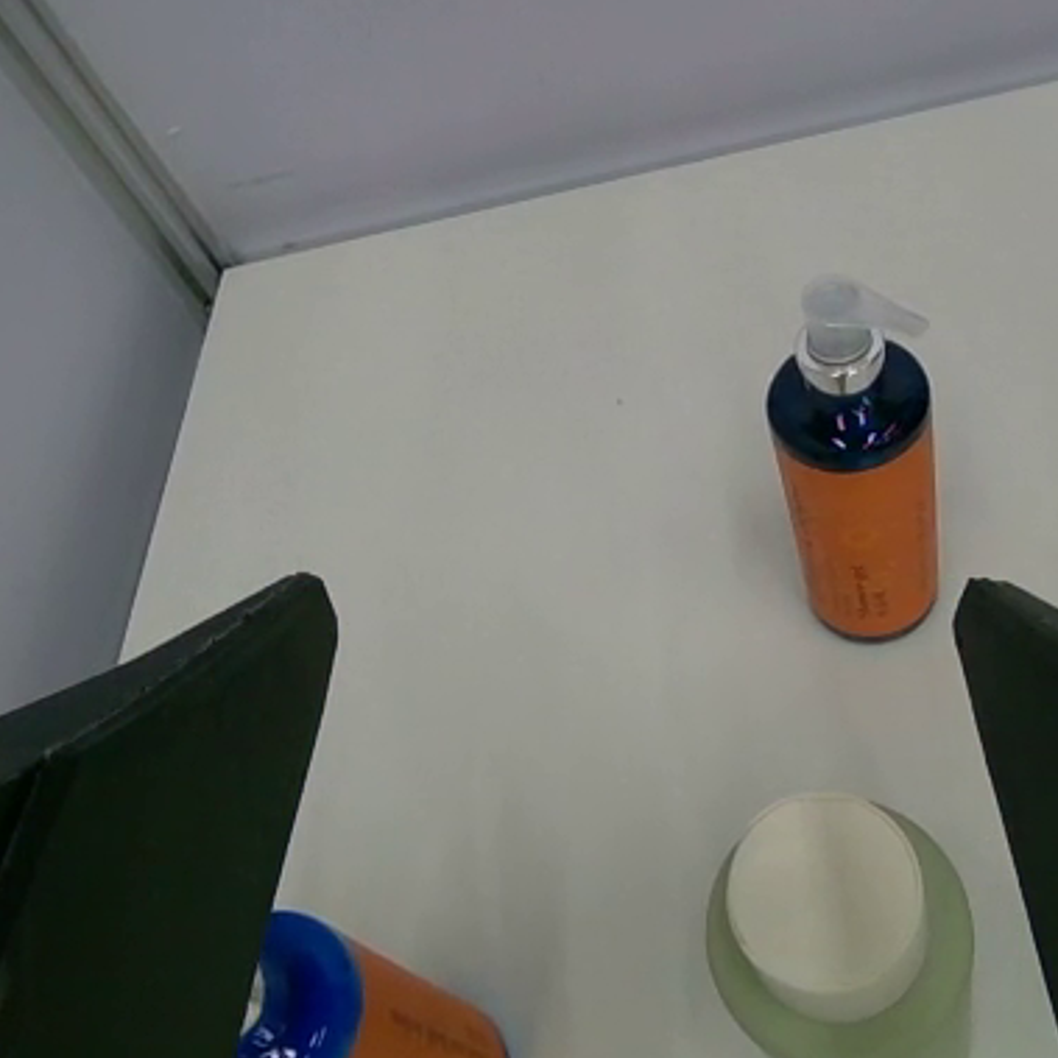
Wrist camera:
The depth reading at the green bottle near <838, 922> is 24.7 centimeters.
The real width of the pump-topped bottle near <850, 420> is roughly 5.2 centimeters.
